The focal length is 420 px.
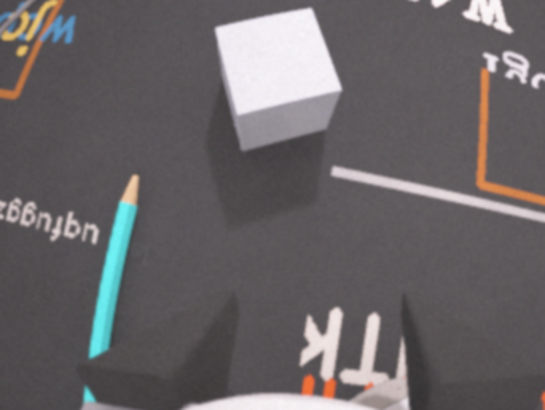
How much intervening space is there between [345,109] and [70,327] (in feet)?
0.47

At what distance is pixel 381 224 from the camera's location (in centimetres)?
16.1

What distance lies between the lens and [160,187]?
16.3 centimetres

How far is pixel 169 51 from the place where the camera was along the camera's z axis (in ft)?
0.57

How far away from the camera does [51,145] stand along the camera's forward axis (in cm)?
16.6

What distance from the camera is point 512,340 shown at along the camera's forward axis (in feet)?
0.50

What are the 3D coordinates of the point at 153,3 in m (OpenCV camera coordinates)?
(-0.060, -0.094, 0.181)

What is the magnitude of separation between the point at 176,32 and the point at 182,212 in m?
0.08

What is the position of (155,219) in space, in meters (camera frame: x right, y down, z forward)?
(-0.046, 0.005, 0.160)

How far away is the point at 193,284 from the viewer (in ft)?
0.51

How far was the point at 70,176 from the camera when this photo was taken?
16.3cm

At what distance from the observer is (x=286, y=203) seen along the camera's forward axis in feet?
0.53

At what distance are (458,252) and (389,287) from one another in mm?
33
